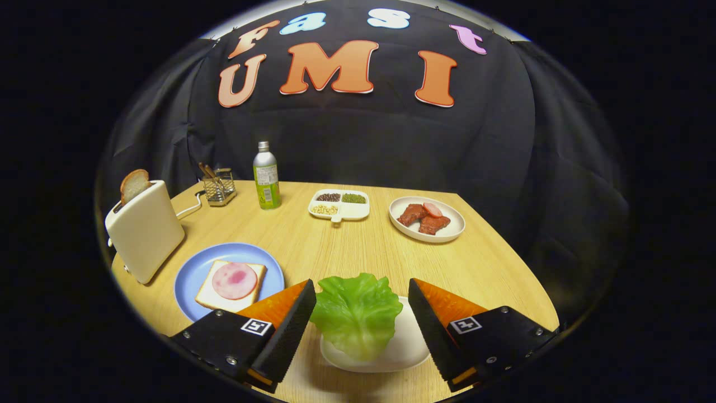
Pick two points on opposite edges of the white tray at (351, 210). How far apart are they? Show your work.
Actual size ≈ 16.5 cm
Opposite edges: (308, 205), (369, 205)
Apparent size = 369 - 308 = 61 px
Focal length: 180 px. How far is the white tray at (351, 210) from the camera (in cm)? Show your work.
Distance from the camera = focal length × actual size / apparent size = 180 × 16.5 / 61 = 48.7 cm
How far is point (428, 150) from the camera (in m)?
0.656
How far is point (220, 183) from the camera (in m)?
0.412
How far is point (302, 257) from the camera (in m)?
0.322
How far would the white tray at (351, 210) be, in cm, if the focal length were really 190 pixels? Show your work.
Distance from the camera = focal length × actual size / apparent size = 190 × 16.5 / 61 = 51.4 cm
